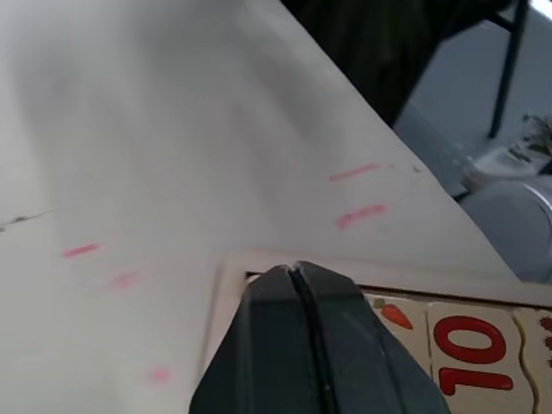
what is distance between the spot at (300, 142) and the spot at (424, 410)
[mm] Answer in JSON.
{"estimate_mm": 169}
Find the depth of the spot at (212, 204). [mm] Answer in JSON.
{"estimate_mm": 199}
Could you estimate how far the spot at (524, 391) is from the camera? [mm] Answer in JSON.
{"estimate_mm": 160}
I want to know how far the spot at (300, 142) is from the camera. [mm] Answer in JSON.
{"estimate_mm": 225}
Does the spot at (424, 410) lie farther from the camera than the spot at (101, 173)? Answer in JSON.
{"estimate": false}
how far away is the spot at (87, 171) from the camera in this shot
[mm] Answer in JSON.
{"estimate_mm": 205}
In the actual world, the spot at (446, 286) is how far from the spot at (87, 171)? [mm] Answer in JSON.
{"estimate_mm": 138}
